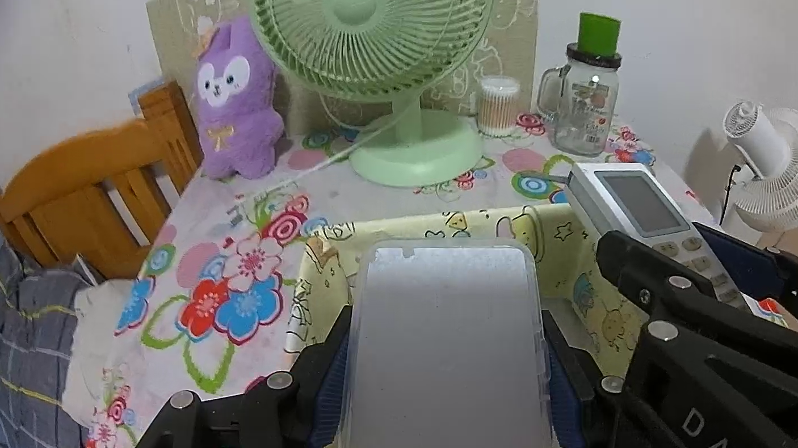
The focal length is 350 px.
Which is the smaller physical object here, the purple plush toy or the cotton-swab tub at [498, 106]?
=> cotton-swab tub
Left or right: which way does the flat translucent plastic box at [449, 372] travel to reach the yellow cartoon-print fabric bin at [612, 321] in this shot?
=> right
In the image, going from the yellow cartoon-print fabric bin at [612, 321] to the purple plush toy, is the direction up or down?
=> up
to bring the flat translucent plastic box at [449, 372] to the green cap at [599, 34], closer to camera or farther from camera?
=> farther
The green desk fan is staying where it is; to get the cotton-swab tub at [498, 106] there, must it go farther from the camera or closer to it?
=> closer
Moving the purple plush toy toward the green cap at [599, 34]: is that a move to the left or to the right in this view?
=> right
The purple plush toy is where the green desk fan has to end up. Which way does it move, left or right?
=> left
